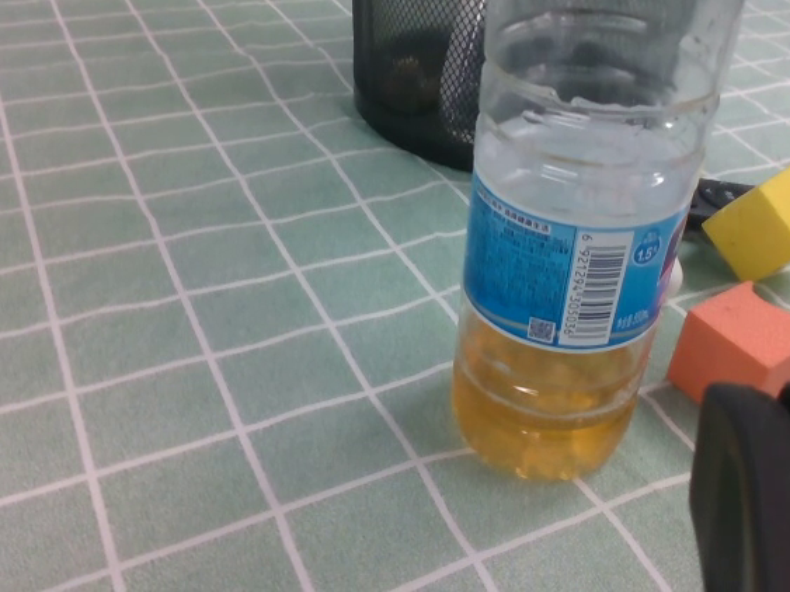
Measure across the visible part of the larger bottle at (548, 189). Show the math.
True span ≈ 5.7 cm
Edge pixels: (472, 182), (688, 202)
Span in pixels = sqrt((688 - 472)^2 + (202 - 182)^2) = 217 px
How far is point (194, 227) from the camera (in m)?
0.378
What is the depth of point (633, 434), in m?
0.297
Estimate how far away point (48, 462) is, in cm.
26.9
